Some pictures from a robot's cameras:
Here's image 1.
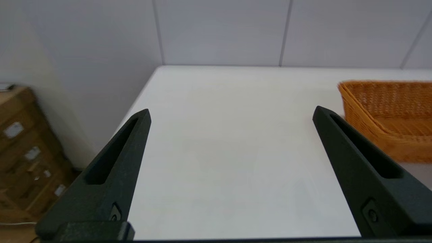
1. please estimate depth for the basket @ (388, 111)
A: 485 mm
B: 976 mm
A: 485 mm
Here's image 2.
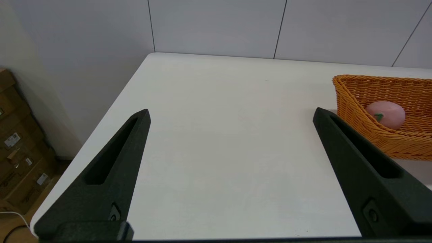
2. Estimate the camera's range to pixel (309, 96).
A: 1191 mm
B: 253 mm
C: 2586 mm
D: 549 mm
D: 549 mm
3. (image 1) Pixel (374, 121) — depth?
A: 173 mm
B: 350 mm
B: 350 mm
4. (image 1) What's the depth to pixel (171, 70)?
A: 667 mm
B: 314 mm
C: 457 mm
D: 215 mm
A: 667 mm
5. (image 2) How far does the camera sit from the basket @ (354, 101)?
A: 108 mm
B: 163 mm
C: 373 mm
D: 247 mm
C: 373 mm
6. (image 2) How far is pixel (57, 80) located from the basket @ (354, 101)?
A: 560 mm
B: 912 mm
B: 912 mm
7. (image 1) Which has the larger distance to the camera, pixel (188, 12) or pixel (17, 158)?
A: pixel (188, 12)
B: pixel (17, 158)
B: pixel (17, 158)
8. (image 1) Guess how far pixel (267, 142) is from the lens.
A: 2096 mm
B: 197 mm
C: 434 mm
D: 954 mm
C: 434 mm
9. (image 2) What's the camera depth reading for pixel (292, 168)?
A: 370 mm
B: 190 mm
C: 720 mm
A: 370 mm
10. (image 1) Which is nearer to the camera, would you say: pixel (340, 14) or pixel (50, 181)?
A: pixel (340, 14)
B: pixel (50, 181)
A: pixel (340, 14)
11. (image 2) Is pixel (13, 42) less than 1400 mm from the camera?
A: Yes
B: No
A: Yes
